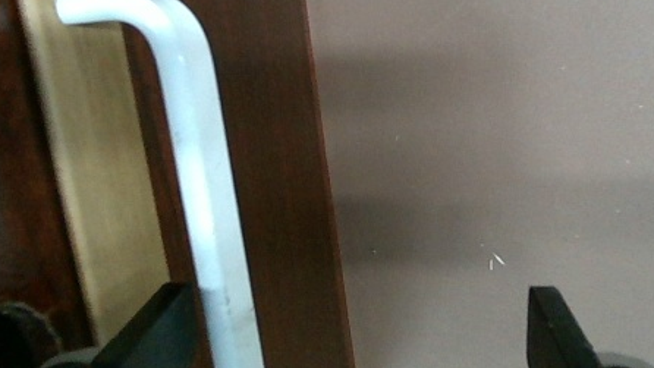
- Tell me how to nudge the arm so it's aiming right at the handle. Give it in inches. Answer in JSON. Use signs: + is right and down.
- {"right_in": -1.7, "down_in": -3.2}
